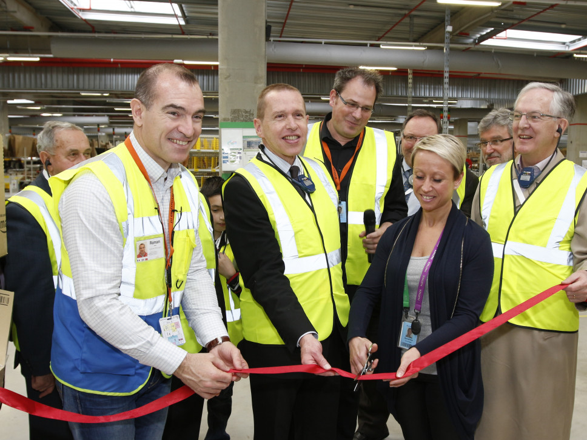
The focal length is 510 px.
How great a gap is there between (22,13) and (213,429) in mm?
9314

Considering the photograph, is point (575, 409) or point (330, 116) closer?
point (330, 116)

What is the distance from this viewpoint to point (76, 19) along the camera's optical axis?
10557mm

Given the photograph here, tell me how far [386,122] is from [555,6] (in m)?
14.3

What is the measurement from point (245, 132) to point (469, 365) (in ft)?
12.2

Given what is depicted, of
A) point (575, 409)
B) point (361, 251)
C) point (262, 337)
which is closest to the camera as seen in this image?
point (262, 337)

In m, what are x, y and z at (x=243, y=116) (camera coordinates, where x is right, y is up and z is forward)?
(-0.51, 1.06, 5.35)

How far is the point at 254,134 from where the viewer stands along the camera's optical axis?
5.11 m

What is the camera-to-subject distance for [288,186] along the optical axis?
6.52 ft

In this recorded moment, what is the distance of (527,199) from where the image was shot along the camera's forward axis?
209cm

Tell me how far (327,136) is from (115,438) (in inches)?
61.9

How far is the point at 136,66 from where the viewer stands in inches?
488

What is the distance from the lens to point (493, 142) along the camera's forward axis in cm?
334

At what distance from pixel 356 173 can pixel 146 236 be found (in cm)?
113

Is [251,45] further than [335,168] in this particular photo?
Yes

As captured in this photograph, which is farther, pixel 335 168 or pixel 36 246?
pixel 335 168

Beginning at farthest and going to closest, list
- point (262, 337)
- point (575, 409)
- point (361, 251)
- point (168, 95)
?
1. point (575, 409)
2. point (361, 251)
3. point (262, 337)
4. point (168, 95)

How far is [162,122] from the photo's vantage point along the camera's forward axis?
1.59m

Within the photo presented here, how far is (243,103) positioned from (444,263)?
3.93 m

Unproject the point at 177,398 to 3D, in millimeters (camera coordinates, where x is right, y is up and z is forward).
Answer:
(-374, -582, 1676)

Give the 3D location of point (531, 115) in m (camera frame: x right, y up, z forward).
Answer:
(1.00, 0.44, 2.12)

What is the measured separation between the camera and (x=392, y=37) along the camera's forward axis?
37.3ft

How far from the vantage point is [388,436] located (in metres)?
3.15
